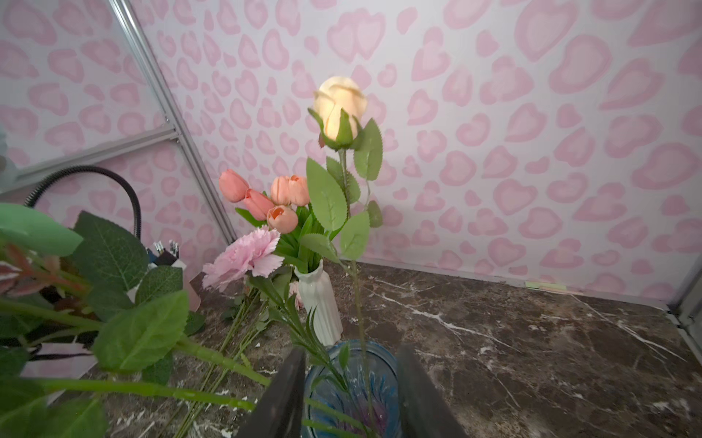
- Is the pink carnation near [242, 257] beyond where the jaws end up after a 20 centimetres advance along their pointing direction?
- No
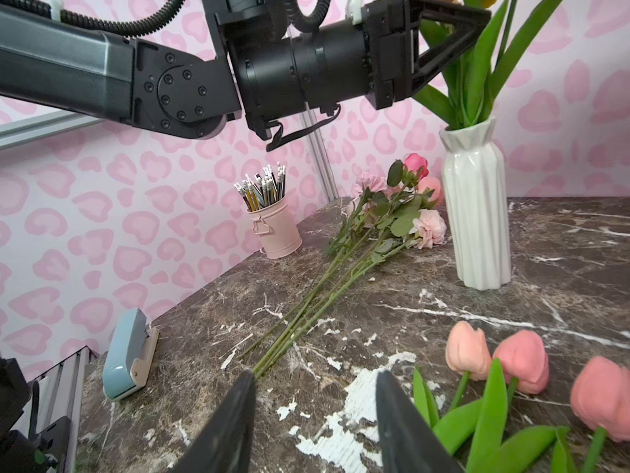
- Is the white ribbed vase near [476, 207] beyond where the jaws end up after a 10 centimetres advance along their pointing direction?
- Yes
